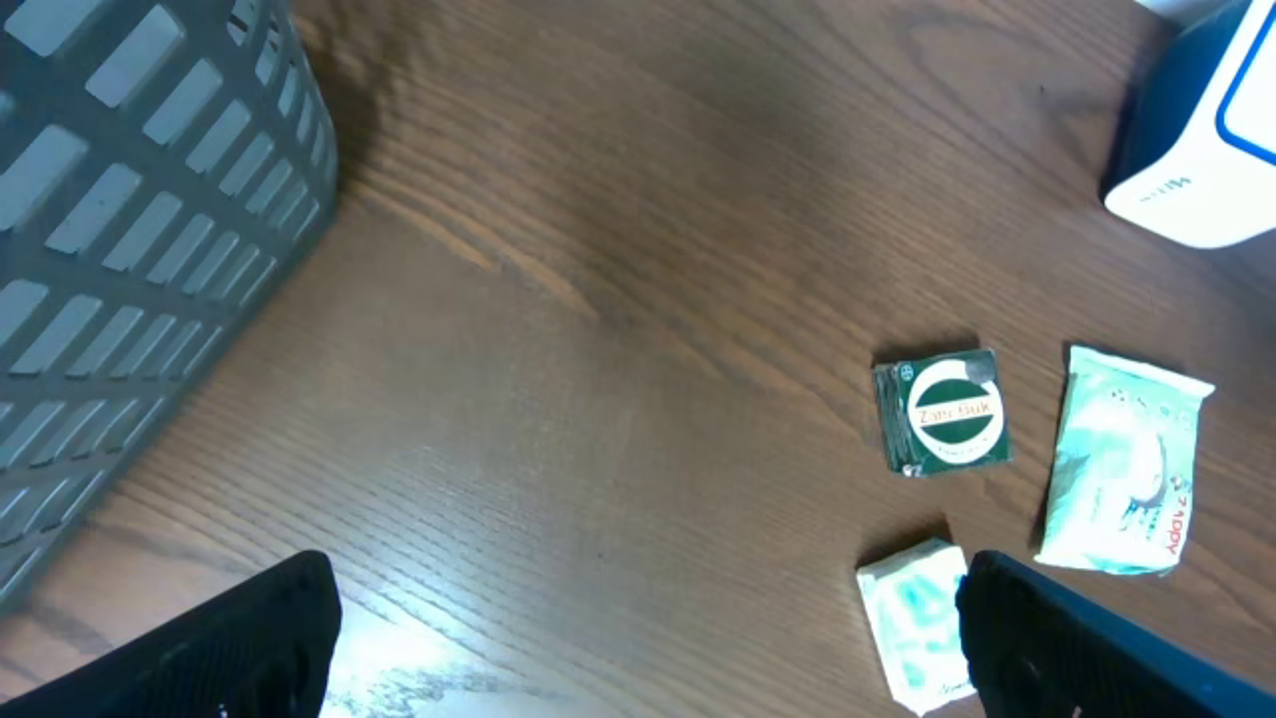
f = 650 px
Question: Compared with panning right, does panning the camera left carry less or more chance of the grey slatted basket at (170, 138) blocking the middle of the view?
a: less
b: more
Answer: b

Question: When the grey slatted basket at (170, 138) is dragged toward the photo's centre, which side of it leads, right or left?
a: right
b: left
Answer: a

